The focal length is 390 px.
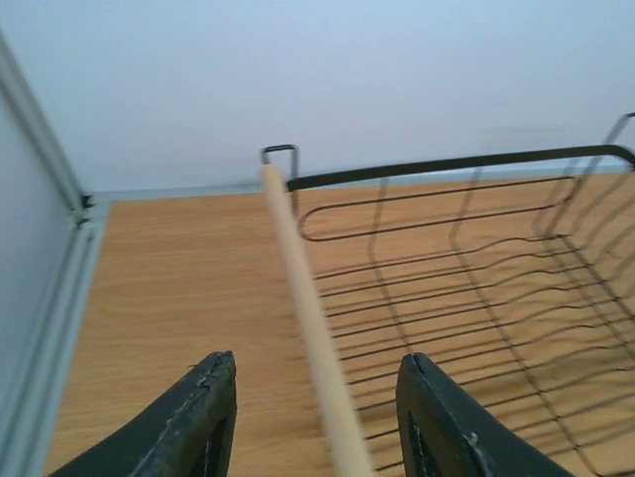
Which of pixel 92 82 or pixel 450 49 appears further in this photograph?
pixel 450 49

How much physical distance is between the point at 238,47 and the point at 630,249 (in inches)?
24.01

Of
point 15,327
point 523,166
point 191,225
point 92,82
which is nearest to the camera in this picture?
point 15,327

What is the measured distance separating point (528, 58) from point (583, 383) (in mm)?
409

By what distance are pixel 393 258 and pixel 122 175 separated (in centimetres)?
40.8

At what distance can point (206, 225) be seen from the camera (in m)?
0.544

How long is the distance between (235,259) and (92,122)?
10.01 inches

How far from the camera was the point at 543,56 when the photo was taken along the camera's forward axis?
1.696 ft

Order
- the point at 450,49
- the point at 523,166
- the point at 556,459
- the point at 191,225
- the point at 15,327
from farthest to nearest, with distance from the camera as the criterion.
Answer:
the point at 523,166 > the point at 191,225 > the point at 450,49 > the point at 15,327 > the point at 556,459

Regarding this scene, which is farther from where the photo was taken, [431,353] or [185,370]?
[431,353]

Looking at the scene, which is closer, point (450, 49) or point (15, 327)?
point (15, 327)

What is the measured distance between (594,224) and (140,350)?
25.99 inches

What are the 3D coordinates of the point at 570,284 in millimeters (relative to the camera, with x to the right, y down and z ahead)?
(337, 62, 519)

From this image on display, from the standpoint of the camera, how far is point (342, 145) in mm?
585

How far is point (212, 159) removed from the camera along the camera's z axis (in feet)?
1.863

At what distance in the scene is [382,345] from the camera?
443 mm

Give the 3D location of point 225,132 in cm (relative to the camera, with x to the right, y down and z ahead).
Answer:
(-12.6, -14.6, 53.4)

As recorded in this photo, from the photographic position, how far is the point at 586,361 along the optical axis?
449mm

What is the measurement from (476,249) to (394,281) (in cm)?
13.7

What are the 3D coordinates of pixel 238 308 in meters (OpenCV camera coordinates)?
(-0.093, 0.083, 0.461)

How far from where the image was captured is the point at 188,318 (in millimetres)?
449

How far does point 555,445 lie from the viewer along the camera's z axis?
0.388 meters

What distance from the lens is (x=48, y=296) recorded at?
1.517ft
